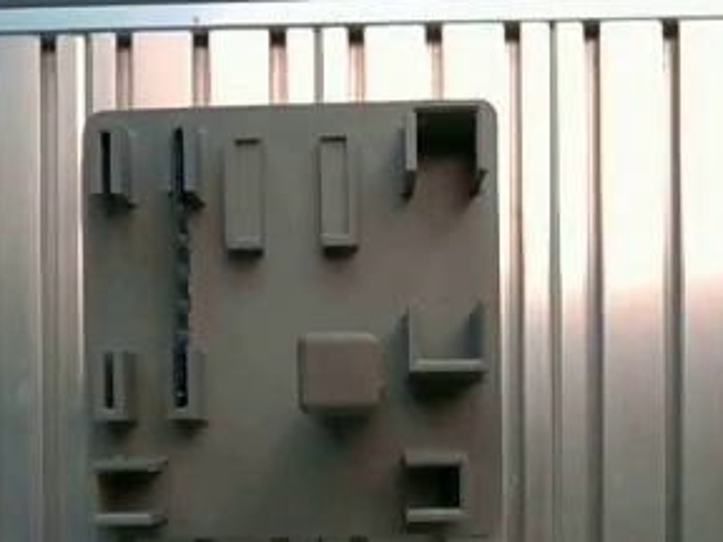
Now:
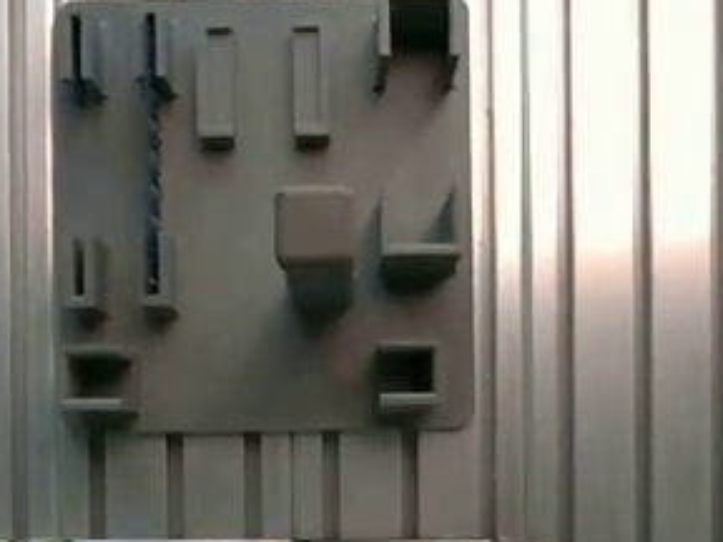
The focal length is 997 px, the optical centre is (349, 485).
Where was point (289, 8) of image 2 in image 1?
[317, 117]
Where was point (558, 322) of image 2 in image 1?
[587, 429]
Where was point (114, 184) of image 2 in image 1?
[143, 293]
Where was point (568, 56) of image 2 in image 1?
[598, 159]
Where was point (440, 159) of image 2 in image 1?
[468, 269]
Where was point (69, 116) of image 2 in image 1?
[99, 229]
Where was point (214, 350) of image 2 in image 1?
[242, 457]
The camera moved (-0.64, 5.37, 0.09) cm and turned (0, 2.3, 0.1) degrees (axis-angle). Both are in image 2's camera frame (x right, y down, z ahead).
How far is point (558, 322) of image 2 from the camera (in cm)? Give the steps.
Same point in image 1: (587, 429)
Lens distortion: small
Corrected for the turn = (587, 429) rotated by (0, -2.3, -0.1) degrees = (545, 429)
Parallax in y = 429 − 322 = 107 px
Pixels from centre = 429 − 485 = -56 px
Depth = (focal length × move down − pixels from centre × move ahead) / parallax = (997 × 5.37 − (-56) × 0.09) / 107 = (5353.89 − (-5.04)) / 107 = 5358.93 / 107 = 50.1 cm
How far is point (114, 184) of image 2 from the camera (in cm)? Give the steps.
Same point in image 1: (143, 293)
Lens distortion: small
Corrected for the turn = (143, 293) rotated by (0, -2.3, -0.1) degrees = (101, 292)
Parallax in y = 292 − 184 = 108 px
Pixels from centre = 292 − 485 = -193 px
Depth = (focal length × move down − pixels from centre × move ahead) / parallax = (997 × 5.37 − (-193) × 0.09) / 108 = (5353.89 − (-17.37)) / 108 = 5371.26 / 108 = 49.7 cm
